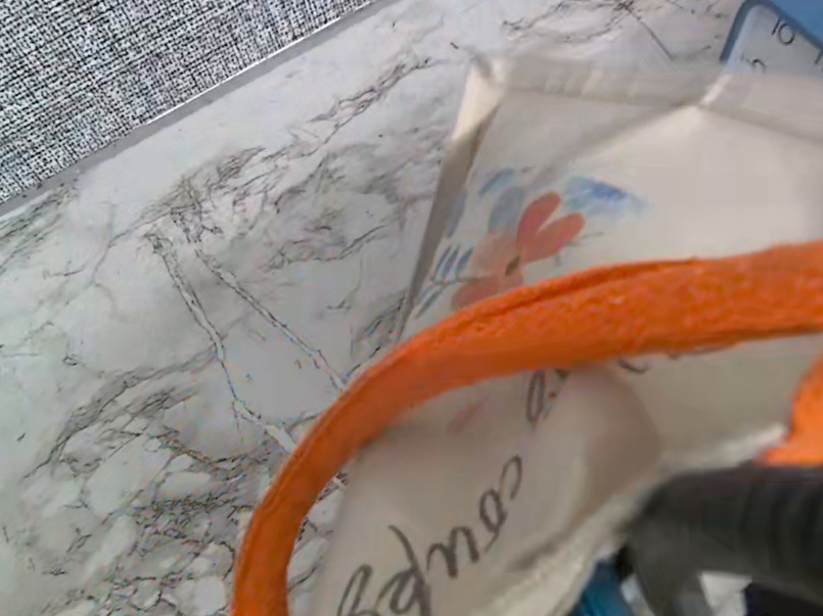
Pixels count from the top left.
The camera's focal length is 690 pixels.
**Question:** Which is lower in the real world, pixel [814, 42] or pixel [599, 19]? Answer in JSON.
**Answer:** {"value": "pixel [599, 19]"}

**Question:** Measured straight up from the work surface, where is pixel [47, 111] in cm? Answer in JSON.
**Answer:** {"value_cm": 2.4}

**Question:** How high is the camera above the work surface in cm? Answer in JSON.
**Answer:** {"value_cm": 39.1}

